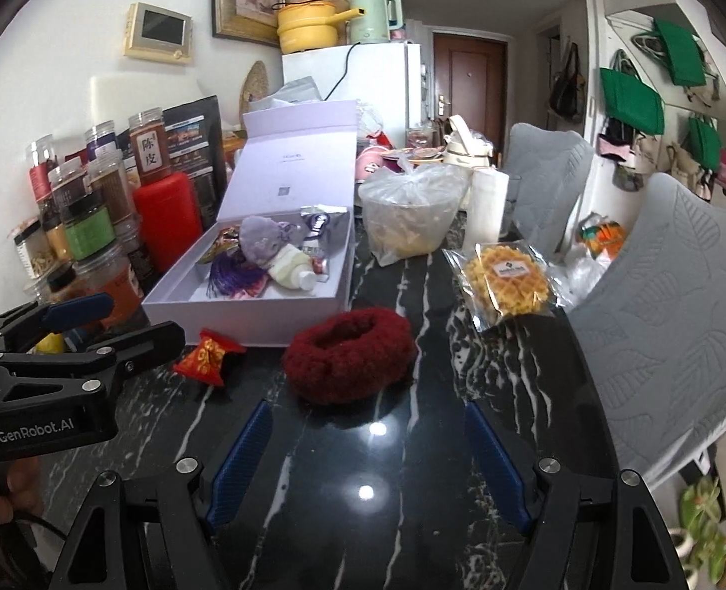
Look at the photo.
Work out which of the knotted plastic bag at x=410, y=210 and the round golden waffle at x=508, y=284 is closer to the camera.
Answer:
round golden waffle
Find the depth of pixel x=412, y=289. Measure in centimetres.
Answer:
36.9
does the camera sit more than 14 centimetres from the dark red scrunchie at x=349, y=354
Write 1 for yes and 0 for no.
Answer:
1
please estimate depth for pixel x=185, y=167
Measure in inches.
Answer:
17.8
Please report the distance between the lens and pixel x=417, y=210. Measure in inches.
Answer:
14.7
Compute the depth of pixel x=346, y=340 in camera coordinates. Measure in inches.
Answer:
10.1
